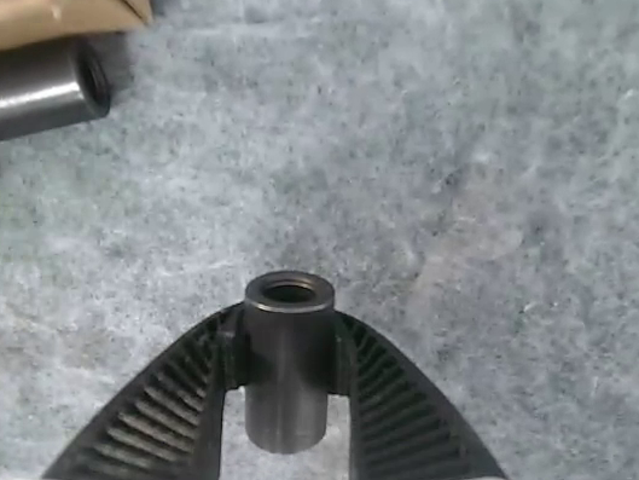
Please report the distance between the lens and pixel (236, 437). 5.7 inches
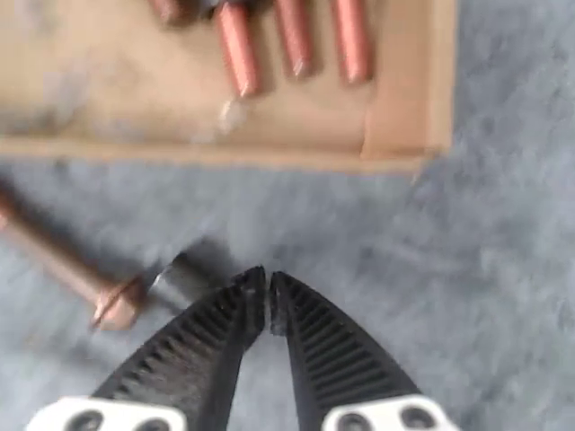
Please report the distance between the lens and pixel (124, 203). 5.0 inches
